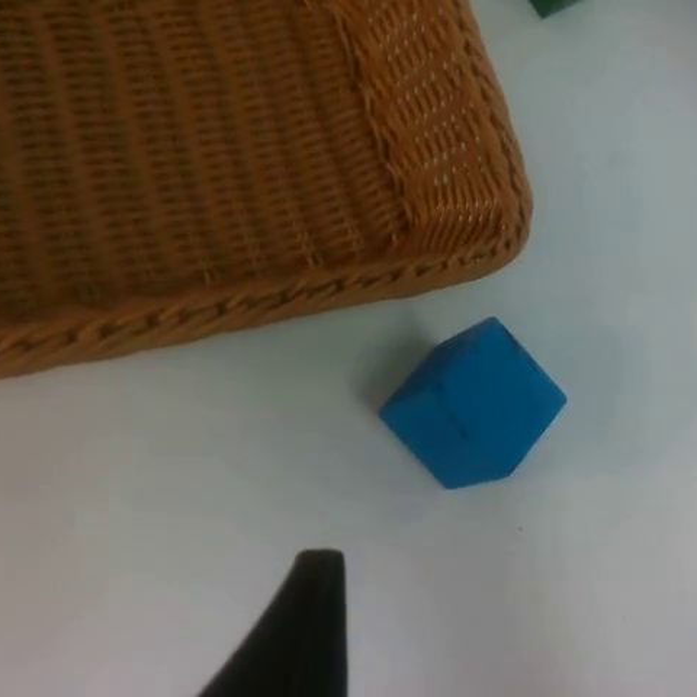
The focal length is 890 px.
1. From this photo, how wide is the blue cube at 475,404? Reply in plain English.
The true width of the blue cube at 475,404 is 6.8 centimeters.
2. Could you estimate how far the blue cube at 475,404 is from the camera? Reply in plain English.
The blue cube at 475,404 lies at roughly 35.7 centimeters from the camera.
